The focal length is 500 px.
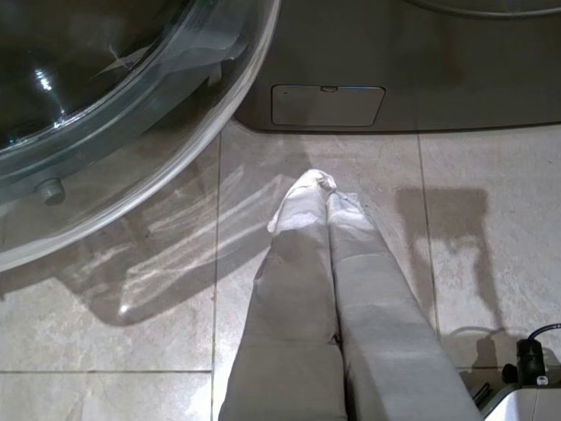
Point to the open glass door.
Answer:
[19,100]

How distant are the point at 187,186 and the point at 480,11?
0.487 metres

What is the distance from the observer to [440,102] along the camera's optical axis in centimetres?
75.1

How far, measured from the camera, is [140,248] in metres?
0.775

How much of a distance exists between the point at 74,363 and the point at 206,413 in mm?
207

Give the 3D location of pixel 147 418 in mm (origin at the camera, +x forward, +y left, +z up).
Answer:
(690, 189, -293)

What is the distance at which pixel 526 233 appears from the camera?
0.792 m

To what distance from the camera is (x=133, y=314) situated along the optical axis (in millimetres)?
739

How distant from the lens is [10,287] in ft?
2.463

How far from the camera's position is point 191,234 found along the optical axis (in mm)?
785

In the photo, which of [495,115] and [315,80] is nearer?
[315,80]

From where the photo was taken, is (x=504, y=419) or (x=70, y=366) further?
(x=70, y=366)

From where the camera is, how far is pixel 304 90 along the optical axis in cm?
72.0

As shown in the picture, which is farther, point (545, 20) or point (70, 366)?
point (70, 366)

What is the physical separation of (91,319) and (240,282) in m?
0.229

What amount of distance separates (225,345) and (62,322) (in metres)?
0.246

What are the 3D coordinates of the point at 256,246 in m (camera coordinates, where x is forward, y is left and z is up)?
(0.779, 0.039, -0.057)

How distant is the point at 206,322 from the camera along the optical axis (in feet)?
2.420
